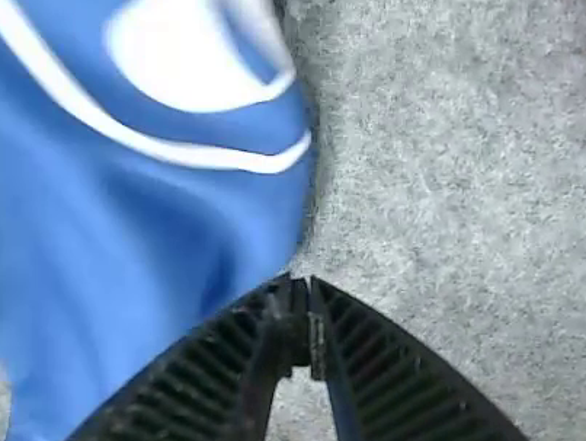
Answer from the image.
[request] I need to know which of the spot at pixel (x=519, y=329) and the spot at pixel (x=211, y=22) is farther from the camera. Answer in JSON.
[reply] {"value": "spot at pixel (x=519, y=329)"}
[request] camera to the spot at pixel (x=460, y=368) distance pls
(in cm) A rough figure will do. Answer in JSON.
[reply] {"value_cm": 23}
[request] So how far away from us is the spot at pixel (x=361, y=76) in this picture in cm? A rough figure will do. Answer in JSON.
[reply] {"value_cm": 18}
